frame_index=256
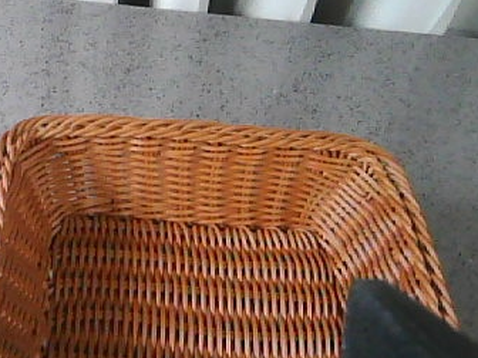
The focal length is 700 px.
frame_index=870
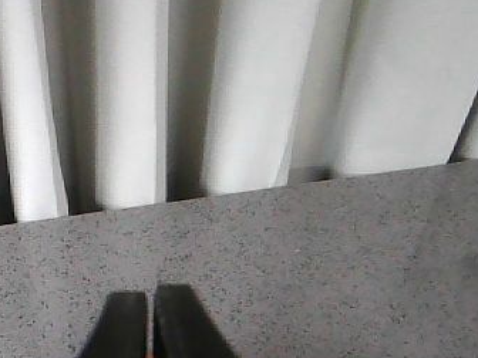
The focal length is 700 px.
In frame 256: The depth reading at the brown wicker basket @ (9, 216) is 0.361 meters.
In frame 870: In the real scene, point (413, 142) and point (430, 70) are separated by 0.090 meters, point to point.
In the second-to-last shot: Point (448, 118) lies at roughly 0.582 meters from the camera.
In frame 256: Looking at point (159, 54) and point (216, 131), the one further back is point (159, 54).
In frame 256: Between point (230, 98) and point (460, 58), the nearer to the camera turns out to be point (230, 98).
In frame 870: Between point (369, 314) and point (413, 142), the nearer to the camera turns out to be point (369, 314).
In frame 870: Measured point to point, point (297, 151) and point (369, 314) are 0.179 meters apart.
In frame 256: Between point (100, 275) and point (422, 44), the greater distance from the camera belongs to point (422, 44).
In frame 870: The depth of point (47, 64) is 0.531 meters.
